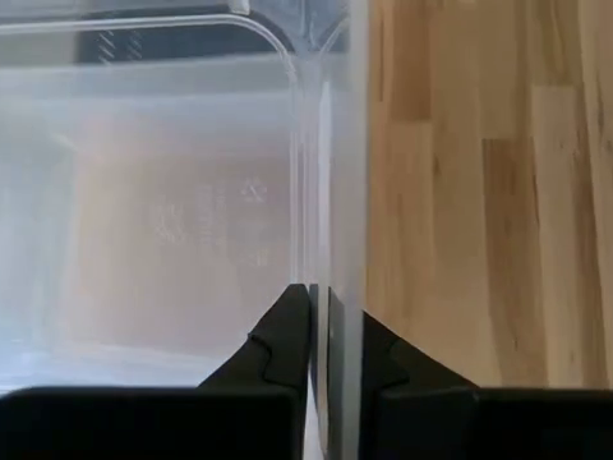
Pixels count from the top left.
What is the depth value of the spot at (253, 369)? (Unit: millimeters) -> 63 mm
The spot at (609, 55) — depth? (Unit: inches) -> 15.4 in
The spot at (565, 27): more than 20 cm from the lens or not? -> yes
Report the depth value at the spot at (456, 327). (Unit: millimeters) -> 369 mm
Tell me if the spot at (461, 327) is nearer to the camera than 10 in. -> no
